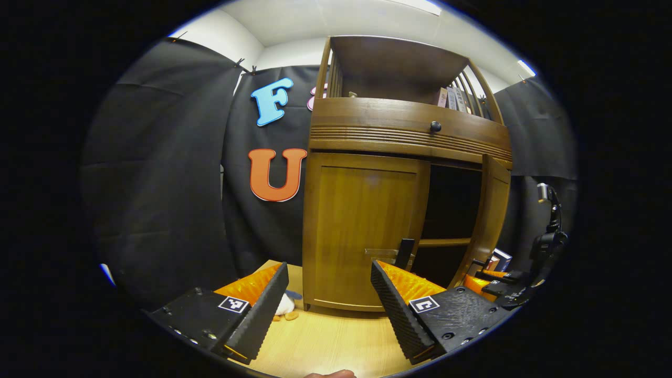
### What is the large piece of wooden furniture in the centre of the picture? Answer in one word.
Cabinet

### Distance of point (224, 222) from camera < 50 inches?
Yep.

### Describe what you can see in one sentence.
My two black and orange gripper fingers are in front of a brown wooden cabinet with one door open, with colourful letters hanging on a black curtain to its left.

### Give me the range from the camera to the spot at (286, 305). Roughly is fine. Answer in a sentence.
I'd estimate 16 inches.

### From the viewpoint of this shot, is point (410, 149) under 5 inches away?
Nope.

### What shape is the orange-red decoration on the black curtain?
It is shaped like the letter U.

